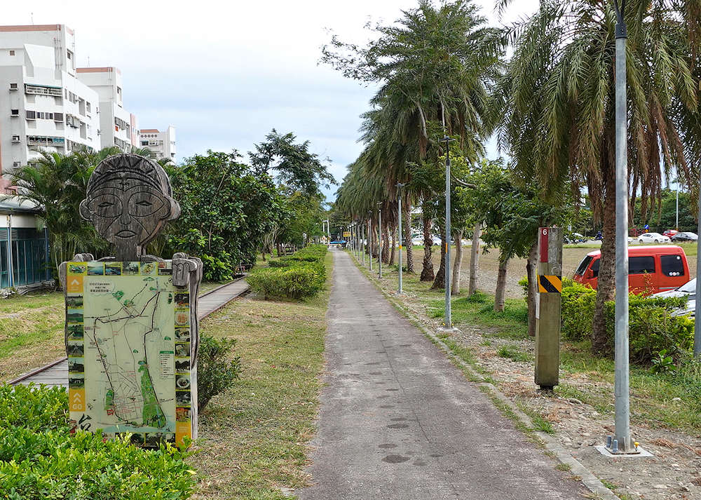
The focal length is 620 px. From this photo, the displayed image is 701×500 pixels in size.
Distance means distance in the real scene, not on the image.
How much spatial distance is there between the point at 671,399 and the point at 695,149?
498 cm

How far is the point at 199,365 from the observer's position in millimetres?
7270

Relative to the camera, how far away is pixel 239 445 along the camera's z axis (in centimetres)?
661

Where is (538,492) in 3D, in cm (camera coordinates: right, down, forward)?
(164, 211, 544)

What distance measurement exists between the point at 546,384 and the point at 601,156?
16.6 ft

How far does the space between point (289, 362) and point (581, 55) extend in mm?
7555

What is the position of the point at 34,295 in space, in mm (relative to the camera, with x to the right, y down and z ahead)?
(-13615, 1964, 26891)

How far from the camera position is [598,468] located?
603 centimetres

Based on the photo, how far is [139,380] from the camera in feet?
19.3

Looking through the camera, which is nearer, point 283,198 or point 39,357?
point 39,357

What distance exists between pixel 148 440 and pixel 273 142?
40.4 metres

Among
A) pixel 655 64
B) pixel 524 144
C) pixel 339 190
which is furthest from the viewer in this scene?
pixel 339 190

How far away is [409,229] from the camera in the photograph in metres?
39.3

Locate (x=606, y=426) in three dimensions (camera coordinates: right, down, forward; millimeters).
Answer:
(3039, 2093, 7418)

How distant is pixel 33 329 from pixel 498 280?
13519 mm

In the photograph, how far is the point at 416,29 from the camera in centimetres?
2466

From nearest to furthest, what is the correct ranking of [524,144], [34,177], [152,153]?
[524,144], [34,177], [152,153]

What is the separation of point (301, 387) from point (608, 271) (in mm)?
6512

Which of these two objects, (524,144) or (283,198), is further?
(283,198)

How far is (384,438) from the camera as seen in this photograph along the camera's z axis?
701 centimetres

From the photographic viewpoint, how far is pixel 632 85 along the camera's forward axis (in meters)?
9.98

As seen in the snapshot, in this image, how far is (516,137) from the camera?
40.6 ft

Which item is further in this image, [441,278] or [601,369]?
[441,278]
